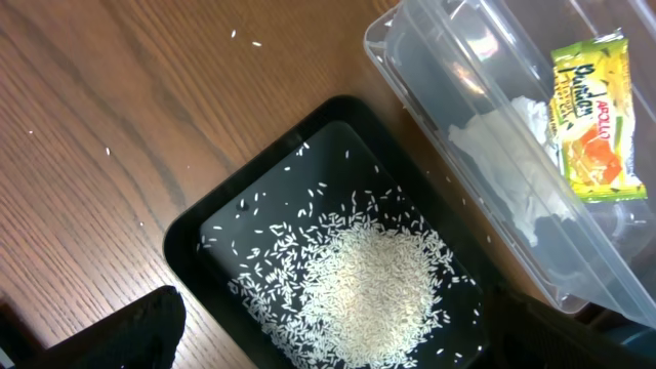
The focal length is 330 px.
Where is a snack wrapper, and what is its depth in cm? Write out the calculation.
Position in the image: (590, 106)
Endpoints: (582, 42), (602, 200)
Span in the image = sqrt((602 - 582)^2 + (200 - 42)^2) = 159 px
True span ≈ 13.2 cm
Depth = focal length * true span / span in the image = 330 * 13.2 / 159 = 27.4 cm
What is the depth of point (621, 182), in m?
0.27
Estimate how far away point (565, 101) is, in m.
0.27
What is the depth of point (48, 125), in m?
0.26
